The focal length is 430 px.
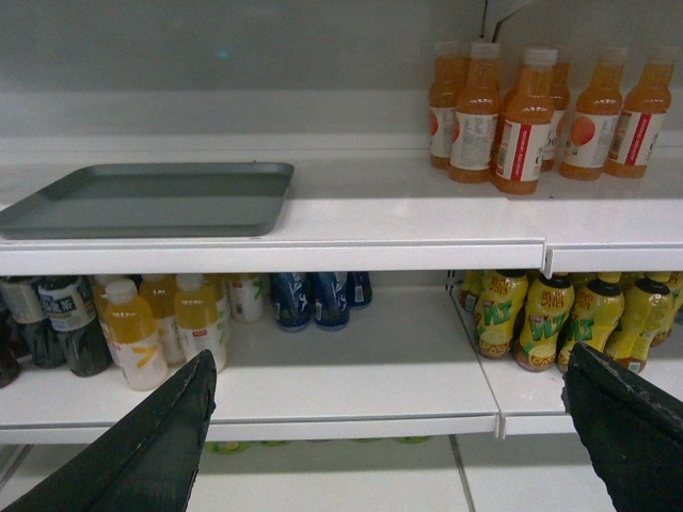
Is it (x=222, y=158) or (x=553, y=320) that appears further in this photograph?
(x=222, y=158)

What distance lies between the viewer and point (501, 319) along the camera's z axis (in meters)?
0.72

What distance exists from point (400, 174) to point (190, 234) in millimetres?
377

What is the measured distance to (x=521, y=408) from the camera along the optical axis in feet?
2.22

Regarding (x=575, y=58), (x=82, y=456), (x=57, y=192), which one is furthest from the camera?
(x=575, y=58)

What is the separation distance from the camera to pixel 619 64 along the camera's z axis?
645mm

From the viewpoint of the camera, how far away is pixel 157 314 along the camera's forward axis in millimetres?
686

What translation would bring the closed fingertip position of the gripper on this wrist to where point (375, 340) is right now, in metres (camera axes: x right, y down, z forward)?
(0.040, 0.126, 0.715)

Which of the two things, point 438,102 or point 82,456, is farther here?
point 438,102

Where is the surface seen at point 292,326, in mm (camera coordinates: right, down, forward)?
(-110, 125, 830)

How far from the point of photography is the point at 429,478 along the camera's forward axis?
0.85m

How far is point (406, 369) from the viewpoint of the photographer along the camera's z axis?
75.0cm

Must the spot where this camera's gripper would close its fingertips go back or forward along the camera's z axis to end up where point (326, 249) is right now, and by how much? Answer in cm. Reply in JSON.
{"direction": "forward", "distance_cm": 40.0}

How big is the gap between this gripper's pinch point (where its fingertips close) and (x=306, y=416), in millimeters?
605

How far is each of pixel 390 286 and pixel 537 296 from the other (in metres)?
0.35

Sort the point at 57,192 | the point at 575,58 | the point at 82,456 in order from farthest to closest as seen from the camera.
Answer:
the point at 575,58 → the point at 57,192 → the point at 82,456

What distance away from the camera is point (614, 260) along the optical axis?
0.52m

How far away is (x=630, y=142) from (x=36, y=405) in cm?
105.5

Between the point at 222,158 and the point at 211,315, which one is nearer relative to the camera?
the point at 211,315

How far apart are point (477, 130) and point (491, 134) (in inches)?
0.97

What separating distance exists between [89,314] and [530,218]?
701 millimetres

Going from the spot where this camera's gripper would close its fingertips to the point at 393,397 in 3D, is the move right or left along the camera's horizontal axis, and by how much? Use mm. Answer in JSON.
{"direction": "right", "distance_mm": 62}

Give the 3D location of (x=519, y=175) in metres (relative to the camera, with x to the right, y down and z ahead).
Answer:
(0.256, -0.132, 0.641)

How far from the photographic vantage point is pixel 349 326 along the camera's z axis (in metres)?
0.85

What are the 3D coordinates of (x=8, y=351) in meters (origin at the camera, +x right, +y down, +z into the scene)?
(-0.571, 0.149, 0.707)

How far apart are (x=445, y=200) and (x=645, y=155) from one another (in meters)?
0.37

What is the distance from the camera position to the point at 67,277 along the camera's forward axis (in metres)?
0.66
